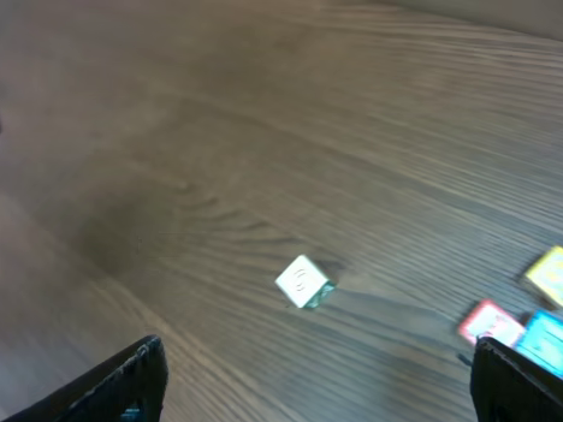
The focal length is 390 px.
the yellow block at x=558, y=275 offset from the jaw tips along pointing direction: 14.0cm
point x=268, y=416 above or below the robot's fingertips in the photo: below
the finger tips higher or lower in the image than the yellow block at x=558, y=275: lower
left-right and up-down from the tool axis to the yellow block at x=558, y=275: right: 15.5cm, down: 6.9cm
